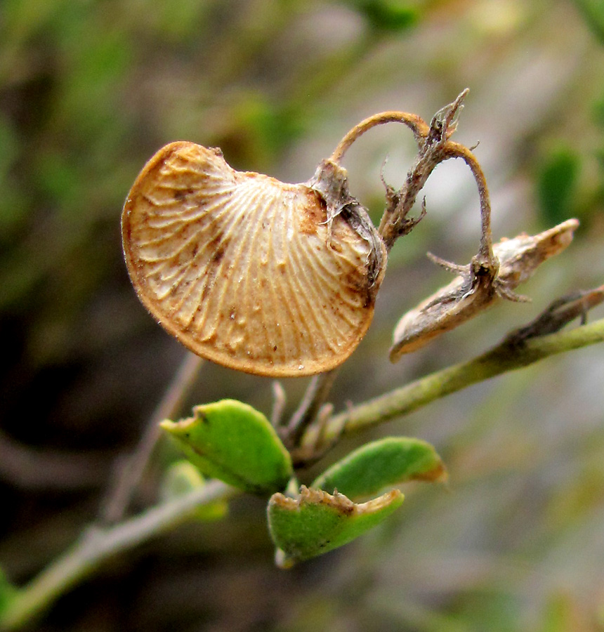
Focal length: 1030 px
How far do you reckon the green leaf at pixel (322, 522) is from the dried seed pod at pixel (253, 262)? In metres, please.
Around 0.012 m

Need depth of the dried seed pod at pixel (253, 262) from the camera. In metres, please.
Around 0.048 m

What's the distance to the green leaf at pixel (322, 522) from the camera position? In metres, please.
Around 0.048 m

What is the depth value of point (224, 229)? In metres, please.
Around 0.049 m

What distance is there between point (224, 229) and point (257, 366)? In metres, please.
Around 0.007 m

